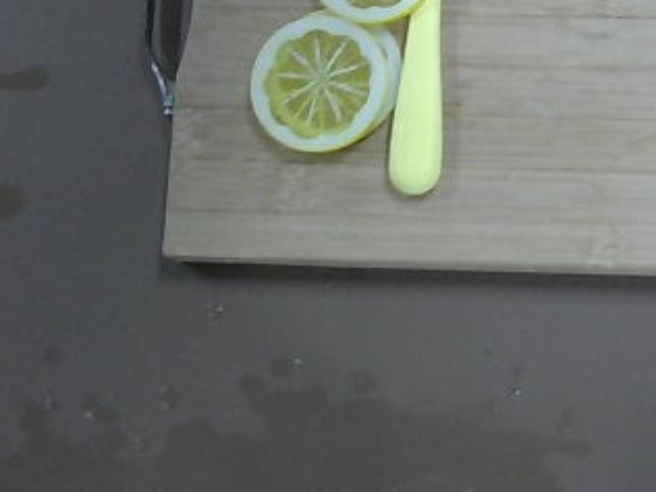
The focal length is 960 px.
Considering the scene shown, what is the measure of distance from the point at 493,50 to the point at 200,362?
185 millimetres

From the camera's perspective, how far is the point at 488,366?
40.7 centimetres

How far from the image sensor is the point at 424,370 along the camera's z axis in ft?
1.351

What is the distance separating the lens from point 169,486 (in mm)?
424

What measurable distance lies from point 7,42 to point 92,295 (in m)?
0.124

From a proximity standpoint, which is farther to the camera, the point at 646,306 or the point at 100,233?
the point at 100,233

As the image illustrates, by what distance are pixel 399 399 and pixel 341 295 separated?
0.051m

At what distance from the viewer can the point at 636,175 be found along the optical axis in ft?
1.280

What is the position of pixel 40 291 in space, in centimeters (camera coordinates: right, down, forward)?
(-12.5, 2.0, 44.4)

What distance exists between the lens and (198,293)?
432mm

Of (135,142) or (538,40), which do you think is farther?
(135,142)

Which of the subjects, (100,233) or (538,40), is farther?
(100,233)

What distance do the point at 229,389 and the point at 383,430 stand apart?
0.226ft

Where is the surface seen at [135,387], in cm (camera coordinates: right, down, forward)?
(-8.2, 6.1, 43.2)

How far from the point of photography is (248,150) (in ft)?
1.371

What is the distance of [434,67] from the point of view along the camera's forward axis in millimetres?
401

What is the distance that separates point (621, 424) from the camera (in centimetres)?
39.5

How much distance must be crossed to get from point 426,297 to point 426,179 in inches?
2.11

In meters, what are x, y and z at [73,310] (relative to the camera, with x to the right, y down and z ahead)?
(-0.110, 0.028, 0.440)

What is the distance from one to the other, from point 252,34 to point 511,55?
0.113 m

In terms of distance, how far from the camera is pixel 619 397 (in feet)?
1.301
